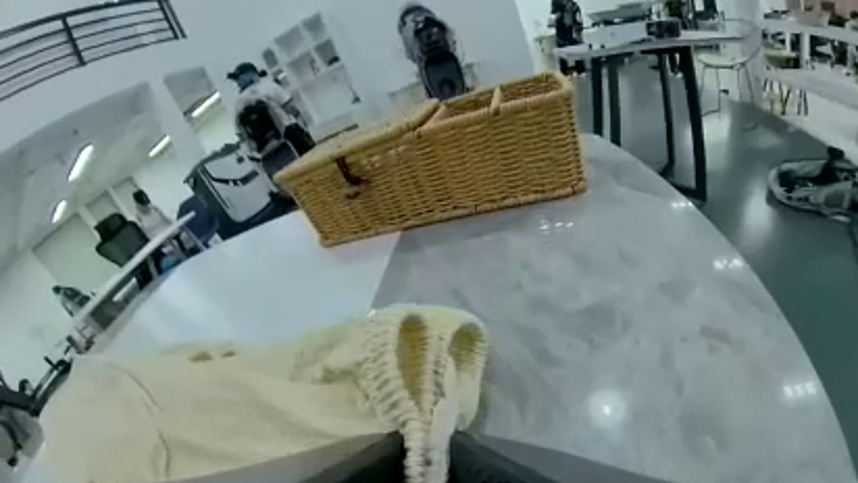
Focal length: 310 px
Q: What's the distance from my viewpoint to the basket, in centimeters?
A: About 25.0 centimeters
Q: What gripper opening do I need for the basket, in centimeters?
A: About 10.8 centimeters
